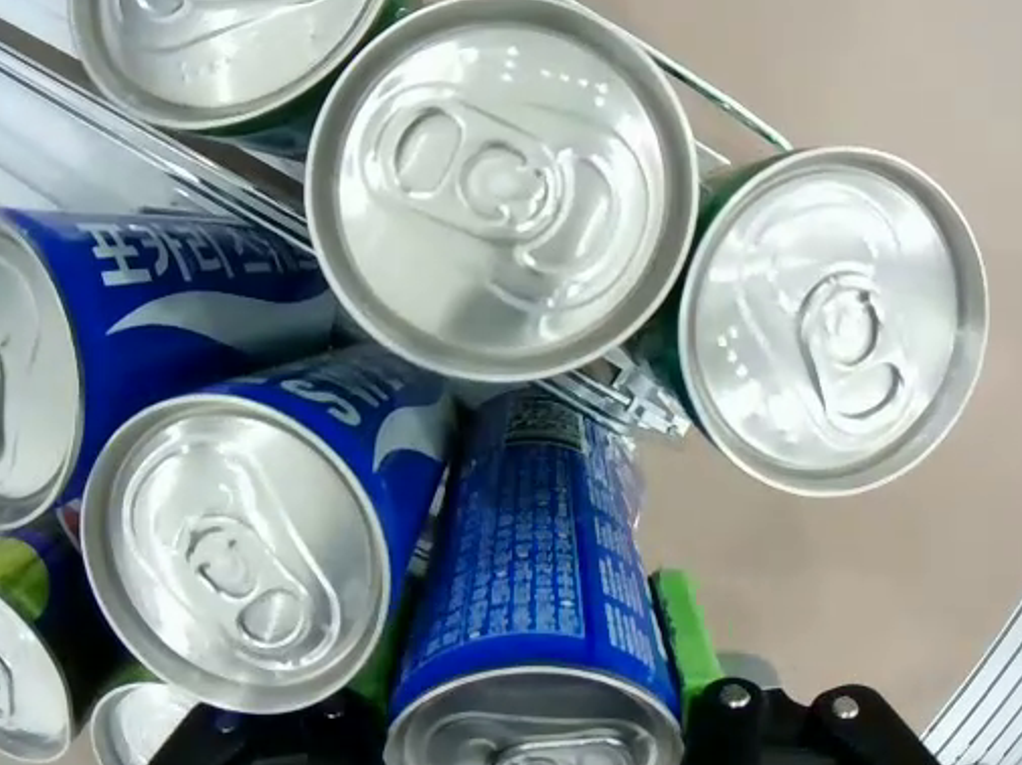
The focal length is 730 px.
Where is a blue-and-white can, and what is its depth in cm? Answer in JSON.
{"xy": [537, 693], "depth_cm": 9.5}
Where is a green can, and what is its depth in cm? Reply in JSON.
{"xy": [11, 636], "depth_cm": 12.2}
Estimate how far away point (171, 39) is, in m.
0.09
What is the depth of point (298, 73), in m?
0.09
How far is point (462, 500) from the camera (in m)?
0.16
